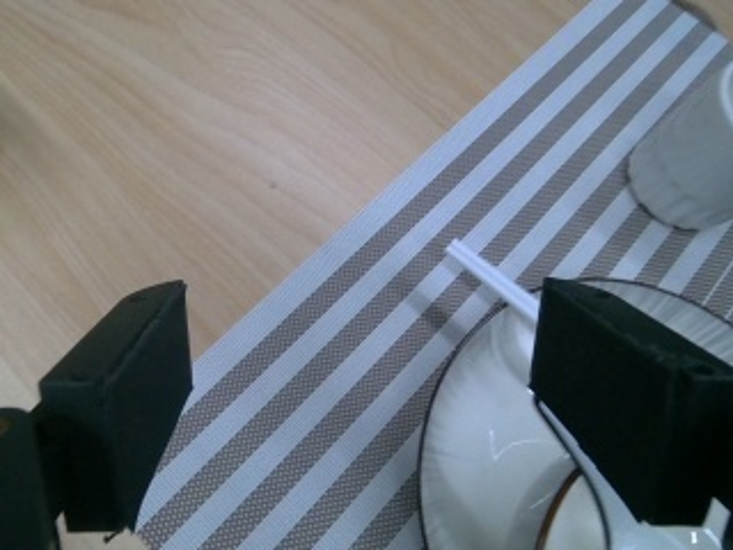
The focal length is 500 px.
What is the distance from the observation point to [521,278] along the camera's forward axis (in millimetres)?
267

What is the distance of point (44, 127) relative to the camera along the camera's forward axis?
0.819 ft

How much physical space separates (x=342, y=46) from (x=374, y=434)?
22.3cm

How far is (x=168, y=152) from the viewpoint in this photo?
0.257m

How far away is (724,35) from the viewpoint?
1.160ft

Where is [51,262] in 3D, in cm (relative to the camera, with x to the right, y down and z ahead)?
(-15.3, -0.6, 22.7)

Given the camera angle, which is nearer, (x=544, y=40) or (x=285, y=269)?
(x=285, y=269)

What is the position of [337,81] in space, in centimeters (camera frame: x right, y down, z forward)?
(-1.7, -11.3, 29.0)

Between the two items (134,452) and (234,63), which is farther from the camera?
(234,63)

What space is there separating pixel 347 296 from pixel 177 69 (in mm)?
164

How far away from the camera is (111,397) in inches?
2.48

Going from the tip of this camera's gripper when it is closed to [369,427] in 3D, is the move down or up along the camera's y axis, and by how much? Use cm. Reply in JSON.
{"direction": "down", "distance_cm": 6.1}

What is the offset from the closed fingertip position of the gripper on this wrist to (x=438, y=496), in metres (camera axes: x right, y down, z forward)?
(0.031, 0.081, 0.092)

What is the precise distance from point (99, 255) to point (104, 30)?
142mm

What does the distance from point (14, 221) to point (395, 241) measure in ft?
0.628

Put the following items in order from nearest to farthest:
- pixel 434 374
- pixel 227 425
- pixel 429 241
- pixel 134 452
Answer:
pixel 134 452
pixel 227 425
pixel 434 374
pixel 429 241

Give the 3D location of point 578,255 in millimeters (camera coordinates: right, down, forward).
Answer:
(113, -10, 278)

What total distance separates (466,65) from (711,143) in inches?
5.35

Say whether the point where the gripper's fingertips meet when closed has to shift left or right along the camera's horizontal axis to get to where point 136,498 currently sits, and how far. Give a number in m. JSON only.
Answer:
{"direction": "left", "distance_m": 0.032}

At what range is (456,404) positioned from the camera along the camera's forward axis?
0.224 m

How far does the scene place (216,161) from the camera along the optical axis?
26.0 centimetres

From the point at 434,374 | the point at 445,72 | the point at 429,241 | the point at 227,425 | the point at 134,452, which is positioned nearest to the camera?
the point at 134,452

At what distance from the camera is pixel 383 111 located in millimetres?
288

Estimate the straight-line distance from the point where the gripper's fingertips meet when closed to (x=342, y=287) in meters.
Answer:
0.136

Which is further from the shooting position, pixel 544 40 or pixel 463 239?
pixel 544 40

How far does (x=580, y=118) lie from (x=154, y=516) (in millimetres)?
311

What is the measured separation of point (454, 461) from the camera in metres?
0.219
